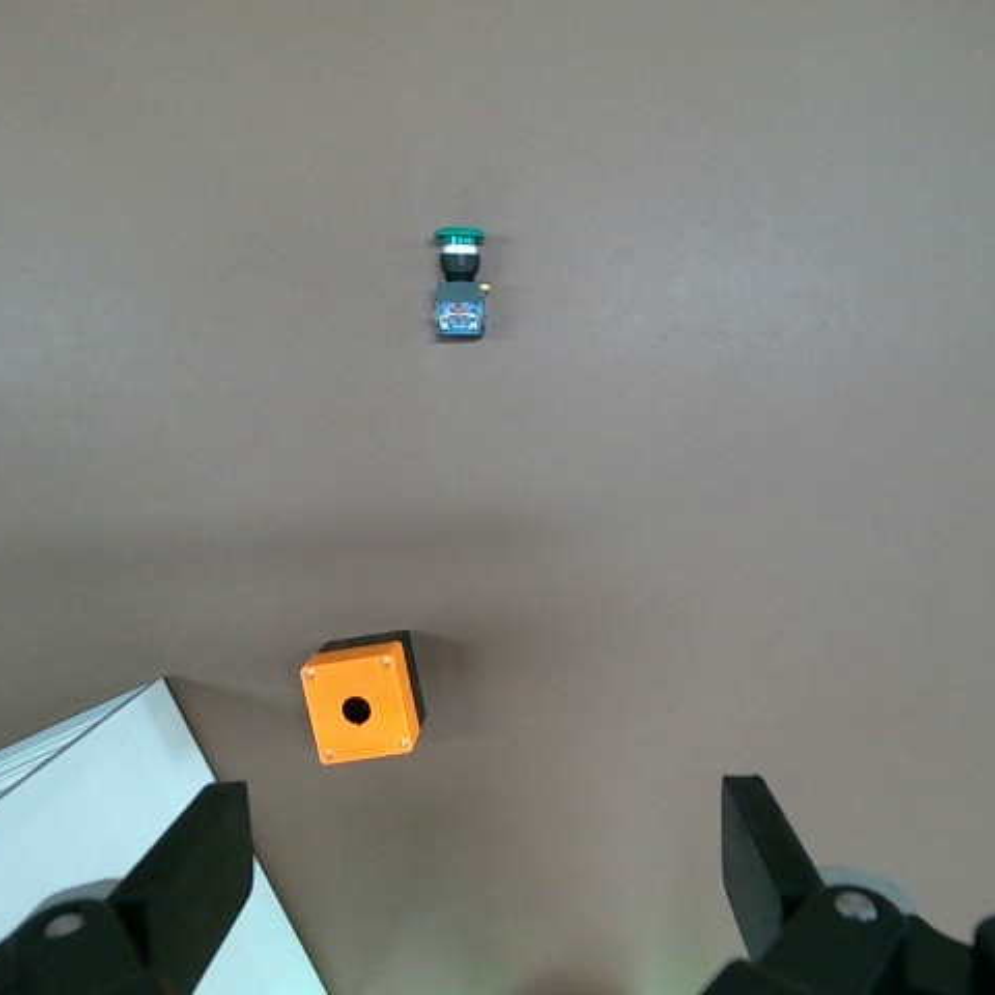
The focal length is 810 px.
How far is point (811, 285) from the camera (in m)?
0.607
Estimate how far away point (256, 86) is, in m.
0.599
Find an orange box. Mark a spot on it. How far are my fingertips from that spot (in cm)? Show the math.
Where the fingertips would meet: pixel (486, 792), depth: about 16.4 cm
Orange box: pixel (361, 683), depth: about 59.6 cm
Forward = object depth - fingertip depth = 59.6 - 16.4 = 43.2 cm
Right of the fingertips: about -12.1 cm
Down from the fingertips: about 7.6 cm
Total distance = sqrt(forward^2 + right^2 + down^2) = sqrt(43.2^2 + (-12.1)^2 + 7.6^2) = 45.5 cm
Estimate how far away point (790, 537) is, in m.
0.635
